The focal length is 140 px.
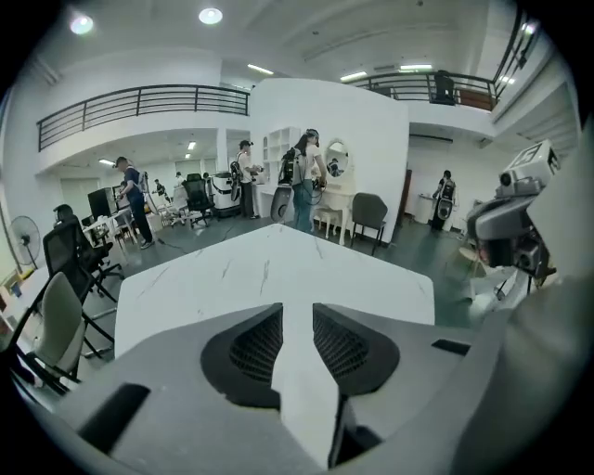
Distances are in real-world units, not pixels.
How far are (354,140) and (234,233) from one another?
2.512 meters

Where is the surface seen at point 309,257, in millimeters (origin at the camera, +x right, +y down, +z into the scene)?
(42, 72, 457)

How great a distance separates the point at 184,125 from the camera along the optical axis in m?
2.396

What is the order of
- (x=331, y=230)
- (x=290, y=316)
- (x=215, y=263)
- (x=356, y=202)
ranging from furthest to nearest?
(x=331, y=230) → (x=356, y=202) → (x=215, y=263) → (x=290, y=316)

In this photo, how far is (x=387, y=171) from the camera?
165.8 centimetres

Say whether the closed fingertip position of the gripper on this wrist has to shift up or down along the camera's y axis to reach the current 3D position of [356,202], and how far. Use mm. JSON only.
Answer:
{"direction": "up", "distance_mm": 455}

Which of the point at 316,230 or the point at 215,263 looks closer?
the point at 215,263

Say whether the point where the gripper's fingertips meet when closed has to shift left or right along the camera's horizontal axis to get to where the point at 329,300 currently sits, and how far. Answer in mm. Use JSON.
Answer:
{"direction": "right", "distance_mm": 65}

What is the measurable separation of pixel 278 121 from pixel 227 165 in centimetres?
189.1

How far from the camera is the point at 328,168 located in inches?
88.23

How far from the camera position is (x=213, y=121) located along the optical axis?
282.6 cm

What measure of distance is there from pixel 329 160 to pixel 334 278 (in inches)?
91.66

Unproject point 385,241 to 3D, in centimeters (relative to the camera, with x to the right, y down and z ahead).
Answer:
(139.9, 9.8, 199.2)

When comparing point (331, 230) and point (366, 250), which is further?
point (331, 230)

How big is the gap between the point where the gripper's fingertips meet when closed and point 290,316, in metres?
0.187

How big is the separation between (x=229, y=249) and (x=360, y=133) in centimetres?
230.3

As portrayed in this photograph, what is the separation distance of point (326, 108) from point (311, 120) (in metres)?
0.359

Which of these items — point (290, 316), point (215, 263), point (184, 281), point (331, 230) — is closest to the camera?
point (290, 316)

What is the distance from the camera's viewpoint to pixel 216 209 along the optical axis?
10.193 ft

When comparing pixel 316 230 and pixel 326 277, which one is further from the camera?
pixel 316 230

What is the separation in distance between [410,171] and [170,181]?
9.051m

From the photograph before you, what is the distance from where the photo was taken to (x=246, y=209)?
3090mm

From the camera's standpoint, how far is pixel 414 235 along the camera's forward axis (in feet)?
8.007

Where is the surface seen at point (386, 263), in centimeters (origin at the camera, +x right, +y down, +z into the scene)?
(29.7, 9.4, 41.2)

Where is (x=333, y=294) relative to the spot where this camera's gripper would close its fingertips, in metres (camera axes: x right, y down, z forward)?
(0.080, 0.087, 0.203)

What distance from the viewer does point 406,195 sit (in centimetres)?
260.0

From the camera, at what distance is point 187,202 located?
252.4 cm
